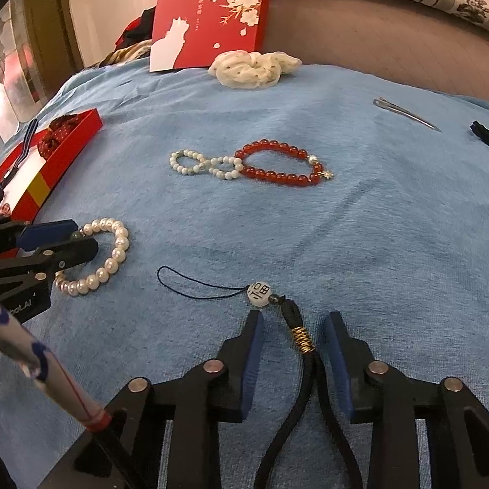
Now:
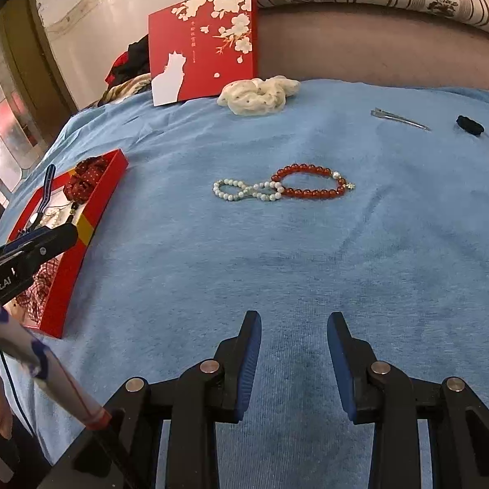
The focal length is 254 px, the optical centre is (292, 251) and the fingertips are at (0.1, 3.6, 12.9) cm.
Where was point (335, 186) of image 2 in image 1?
[308, 172]
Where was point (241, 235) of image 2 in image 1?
[180, 215]
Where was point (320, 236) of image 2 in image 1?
[271, 230]
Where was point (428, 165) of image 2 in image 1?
[430, 166]
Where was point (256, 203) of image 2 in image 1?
[210, 180]
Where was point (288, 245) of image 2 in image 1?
[228, 236]
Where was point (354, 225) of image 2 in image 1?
[320, 222]
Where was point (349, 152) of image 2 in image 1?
[335, 136]
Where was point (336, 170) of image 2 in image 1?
[314, 153]
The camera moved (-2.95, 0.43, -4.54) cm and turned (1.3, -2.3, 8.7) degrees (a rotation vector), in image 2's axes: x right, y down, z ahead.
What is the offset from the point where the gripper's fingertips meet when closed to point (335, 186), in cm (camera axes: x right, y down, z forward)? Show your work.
Match in image 1: (308, 172)
Lens distortion: small
With the camera's turn undone = (308, 172) rotated by (-1.3, 2.3, -8.7) degrees = (306, 176)
Disparity in x = 306 − 335 = -29 px
Pixels from centre = 306 − 292 = 14 px
Depth = (focal length × move right − pixels from centre × move ahead) / disparity = (254 × (-2.95) − 14 × (-4.54)) / (-29) = (-749.3 − (-63.56)) / (-29) = -685.74 / (-29) = 23.6 cm
Right of the camera ≈ 4.1 cm
Down from the camera ≈ -6.3 cm
From the fingertips = (right, down, depth) − fingertips = (4.1, -6.3, 23.6) − (0.1, 3.6, 12.9) = (4.0, -9.9, 10.7) cm
Would the fingertips close on that exact spot? no
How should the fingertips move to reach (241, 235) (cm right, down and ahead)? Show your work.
Match in image 1: (180, 215)
Lens distortion: too large to triangulate
Depth ≈ 20.8 cm
Right of the camera ≈ -4.3 cm
Down from the camera ≈ -1.4 cm
From the fingertips = (right, down, depth) − fingertips = (-4.3, -1.4, 20.8) − (0.1, 3.6, 12.9) = (-4.4, -5.0, 7.9) cm
Would the fingertips close on that exact spot? no
